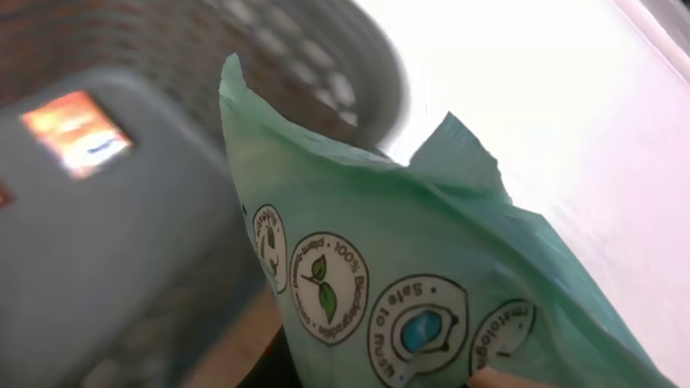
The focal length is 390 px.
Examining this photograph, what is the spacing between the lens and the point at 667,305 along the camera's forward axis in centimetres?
58.1

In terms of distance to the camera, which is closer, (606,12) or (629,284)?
(606,12)

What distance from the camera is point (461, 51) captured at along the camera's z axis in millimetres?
446

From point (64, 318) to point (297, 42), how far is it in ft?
1.010

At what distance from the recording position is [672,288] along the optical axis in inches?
21.79

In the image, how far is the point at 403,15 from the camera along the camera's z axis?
0.446 meters

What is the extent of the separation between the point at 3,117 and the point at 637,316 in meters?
0.882

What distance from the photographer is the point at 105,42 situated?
39.9 centimetres

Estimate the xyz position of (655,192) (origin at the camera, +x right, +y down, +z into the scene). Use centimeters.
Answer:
(37.3, -0.2, 46.0)

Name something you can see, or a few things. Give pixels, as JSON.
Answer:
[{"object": "pale green packet", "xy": [446, 270]}]

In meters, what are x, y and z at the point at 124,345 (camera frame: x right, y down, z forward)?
(-0.196, 0.135, 0.352)

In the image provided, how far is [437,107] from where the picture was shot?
51.6cm

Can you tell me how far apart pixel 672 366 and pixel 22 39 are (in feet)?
3.329

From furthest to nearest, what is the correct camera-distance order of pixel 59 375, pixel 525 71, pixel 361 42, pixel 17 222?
pixel 525 71 → pixel 17 222 → pixel 59 375 → pixel 361 42

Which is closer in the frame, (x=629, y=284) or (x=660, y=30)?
(x=660, y=30)

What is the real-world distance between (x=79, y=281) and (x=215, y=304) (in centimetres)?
12.1

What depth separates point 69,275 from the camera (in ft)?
1.159

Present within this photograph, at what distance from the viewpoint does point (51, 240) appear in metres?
0.355
